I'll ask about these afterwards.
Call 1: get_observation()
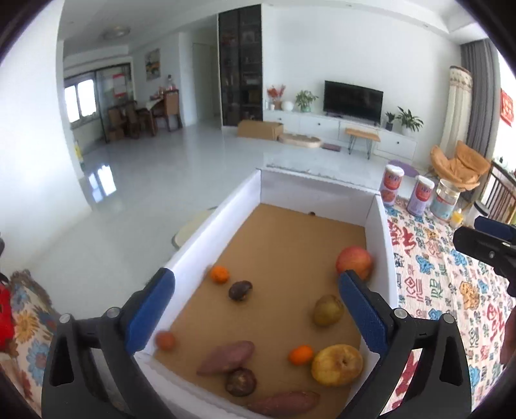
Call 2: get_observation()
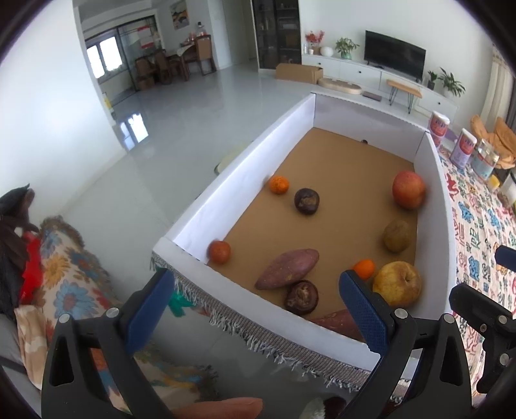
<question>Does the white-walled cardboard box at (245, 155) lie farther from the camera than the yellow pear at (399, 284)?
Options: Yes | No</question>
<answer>Yes</answer>
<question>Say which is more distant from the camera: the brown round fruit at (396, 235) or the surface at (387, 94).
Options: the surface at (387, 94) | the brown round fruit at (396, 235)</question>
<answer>the surface at (387, 94)</answer>
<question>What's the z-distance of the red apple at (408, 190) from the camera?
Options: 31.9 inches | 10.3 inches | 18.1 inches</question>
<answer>10.3 inches</answer>
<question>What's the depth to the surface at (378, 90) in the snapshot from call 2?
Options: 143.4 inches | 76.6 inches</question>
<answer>76.6 inches</answer>
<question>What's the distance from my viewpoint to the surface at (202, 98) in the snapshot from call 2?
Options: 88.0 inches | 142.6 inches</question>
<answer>88.0 inches</answer>
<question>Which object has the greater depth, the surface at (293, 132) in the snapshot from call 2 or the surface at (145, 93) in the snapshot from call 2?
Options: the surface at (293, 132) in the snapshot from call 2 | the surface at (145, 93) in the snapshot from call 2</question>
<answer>the surface at (145, 93) in the snapshot from call 2</answer>
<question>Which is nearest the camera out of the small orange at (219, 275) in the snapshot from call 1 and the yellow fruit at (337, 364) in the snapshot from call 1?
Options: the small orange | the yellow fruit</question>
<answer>the yellow fruit</answer>
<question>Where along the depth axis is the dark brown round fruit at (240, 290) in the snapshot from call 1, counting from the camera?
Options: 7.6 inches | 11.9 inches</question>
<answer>11.9 inches</answer>
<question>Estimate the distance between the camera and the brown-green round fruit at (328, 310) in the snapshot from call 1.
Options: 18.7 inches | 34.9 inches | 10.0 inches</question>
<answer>10.0 inches</answer>
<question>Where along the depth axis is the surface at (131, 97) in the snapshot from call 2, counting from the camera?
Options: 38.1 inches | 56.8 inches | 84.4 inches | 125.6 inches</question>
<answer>125.6 inches</answer>
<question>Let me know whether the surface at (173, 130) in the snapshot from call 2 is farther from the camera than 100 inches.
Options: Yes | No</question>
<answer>No</answer>
